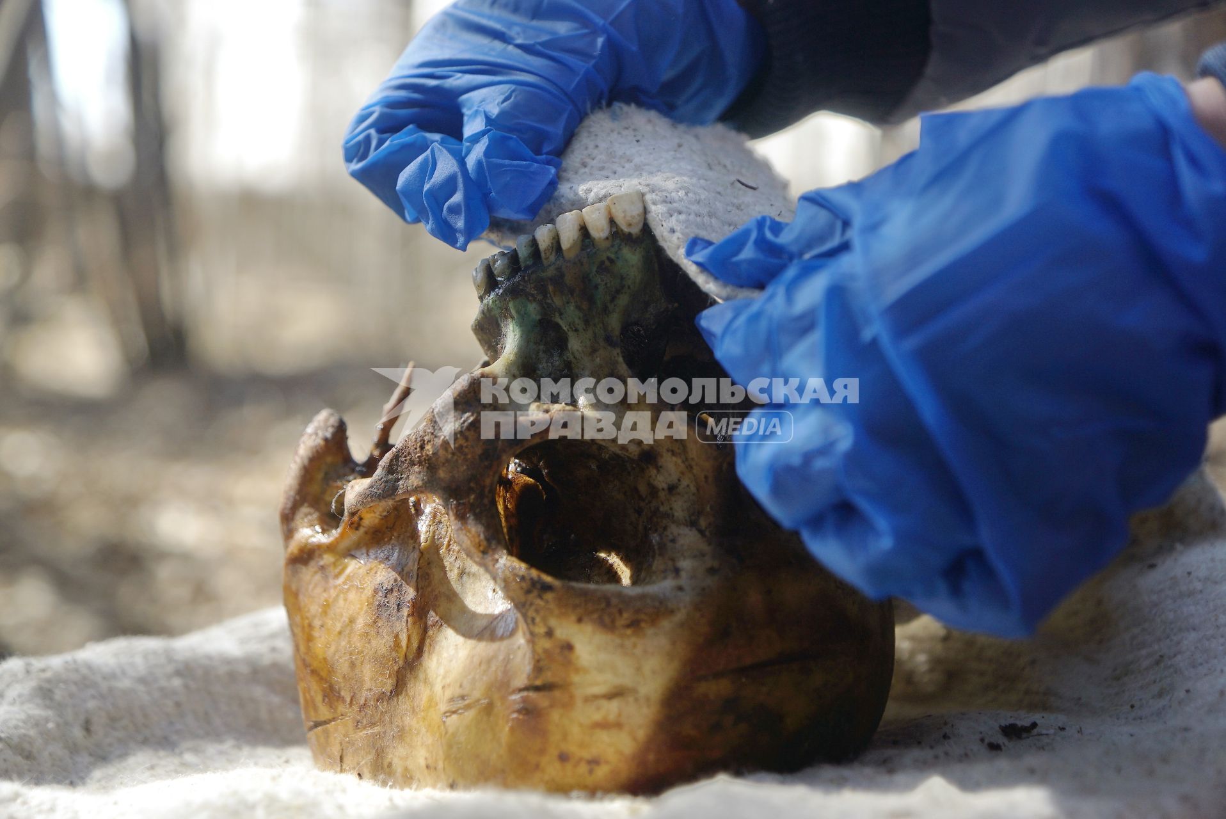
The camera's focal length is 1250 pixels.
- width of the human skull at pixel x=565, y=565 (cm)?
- 14.5 centimetres
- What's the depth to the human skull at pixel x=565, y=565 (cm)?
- 31.0 centimetres
